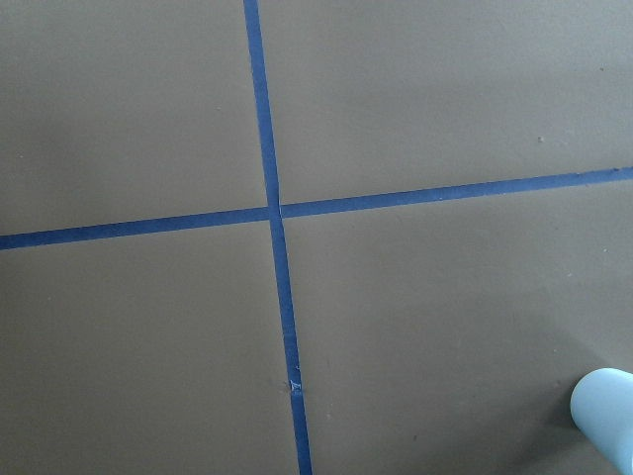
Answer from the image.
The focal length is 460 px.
What's the straight distance from the point at (318, 134) over to the point at (258, 417) (centimetres)? Reply in plain English.
Around 21.8 centimeters, point to point.
Find the depth of the point at (586, 123). [centimetres] Reply in plain English.
Looks like 35.2 centimeters.
I want to know how far the point at (259, 399) is from the camera. [centimetres] Reply in plain English.
It's roughly 35.0 centimeters from the lens.
From this vantage point, how far off is the point at (318, 134) (centimetres)? Reply in plain English.
Estimated at 33.9 centimeters.
Tell me the distance from the viewpoint to the point at (258, 417). [centimetres] Reply in plain English.
Maybe 35.1 centimeters.
